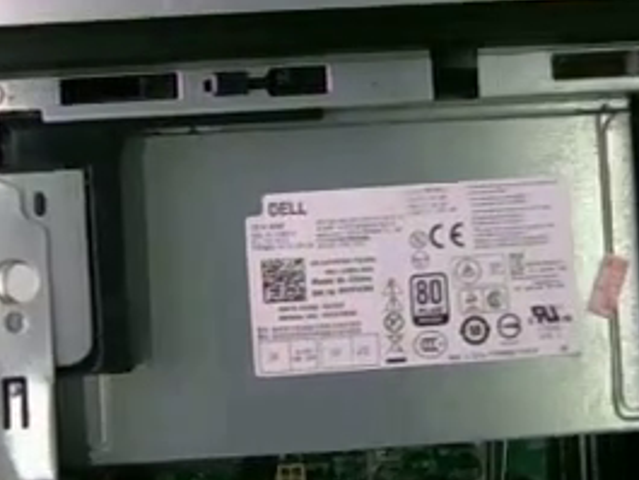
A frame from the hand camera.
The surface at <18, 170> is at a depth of 21 centimetres.
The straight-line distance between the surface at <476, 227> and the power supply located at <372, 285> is 3 centimetres.
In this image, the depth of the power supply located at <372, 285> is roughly 23 centimetres.
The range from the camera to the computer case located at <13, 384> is 21 centimetres.
